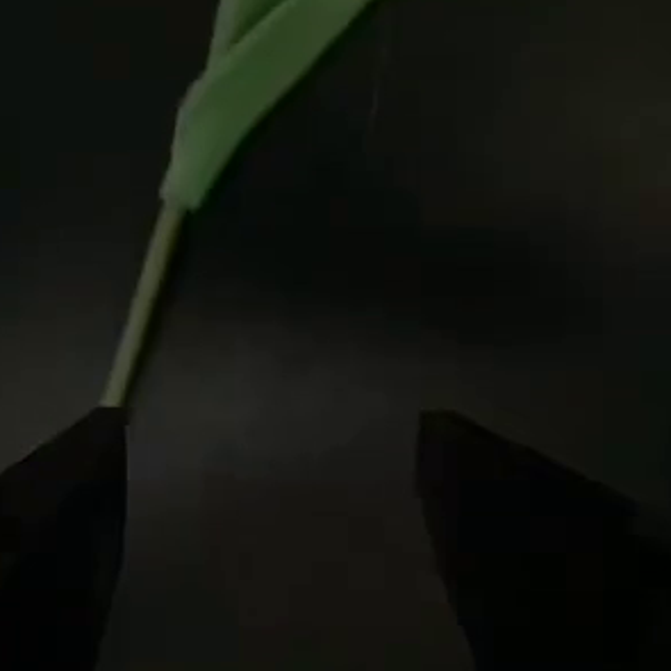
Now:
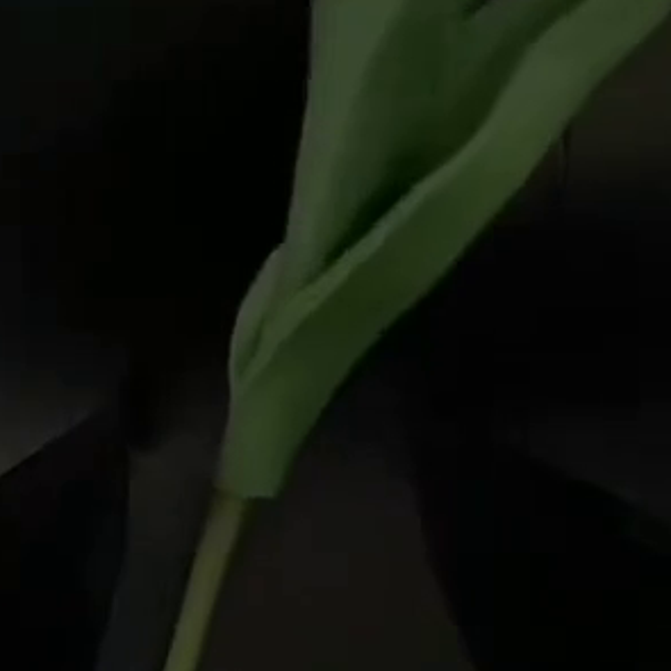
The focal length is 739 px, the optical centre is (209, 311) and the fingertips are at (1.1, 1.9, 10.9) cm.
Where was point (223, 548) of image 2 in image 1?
[168, 234]
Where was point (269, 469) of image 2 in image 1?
[198, 184]
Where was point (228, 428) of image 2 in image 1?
[170, 165]
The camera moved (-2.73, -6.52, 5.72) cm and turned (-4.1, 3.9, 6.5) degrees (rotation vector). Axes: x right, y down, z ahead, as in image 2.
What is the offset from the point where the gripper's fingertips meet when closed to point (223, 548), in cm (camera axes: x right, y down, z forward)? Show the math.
In image 1: (168, 234)
Lens distortion: small
Corrected for the turn = (168, 234) rotated by (4.1, -3.9, -6.5) degrees = (105, 188)
Shift in y = 188 − 548 = -360 px
Pixels from centre = 188 − 311 = -123 px
Depth = (focal length × move down − pixels from centre × move ahead) ÷ shift = (739 × (-6.52) − (-123) × 5.72) ÷ (-360) = (-4818.28 − (-703.56)) ÷ (-360) = -4114.72 ÷ (-360) = 11.4 cm
Right of the camera = (x − centre x) × depth ÷ focal length = (223 − 209) × 11.4 ÷ 739 = 0.2 cm
Down from the camera = (y − centre y) × depth ÷ focal length = (548 − 311) × 11.4 ÷ 739 = 3.7 cm
Offset = (right, down, depth) − fingertips = (0.2, 3.7, 11.4) − (1.1, 1.9, 10.9) = (-0.9, 1.8, 0.5) cm
Would the fingertips close on that exact spot? no
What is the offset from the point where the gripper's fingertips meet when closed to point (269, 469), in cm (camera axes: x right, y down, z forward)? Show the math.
In image 1: (198, 184)
Lens distortion: small
Corrected for the turn = (198, 184) rotated by (4.1, -3.9, -6.5) degrees = (129, 133)
Shift in y = 133 − 469 = -336 px
Pixels from centre = 133 − 311 = -178 px
Depth = (focal length × move down − pixels from centre × move ahead) ÷ shift = (739 × (-6.52) − (-178) × 5.72) ÷ (-336) = (-4818.28 − (-1018.16)) ÷ (-336) = -3800.12 ÷ (-336) = 11.3 cm
Right of the camera = (x − centre x) × depth ÷ focal length = (269 − 209) × 11.3 ÷ 739 = 0.9 cm
Down from the camera = (y − centre y) × depth ÷ focal length = (469 − 311) × 11.3 ÷ 739 = 2.4 cm
Offset = (right, down, depth) − fingertips = (0.9, 2.4, 11.3) − (1.1, 1.9, 10.9) = (-0.2, 0.5, 0.4) cm
Would the fingertips close on that exact spot? yes
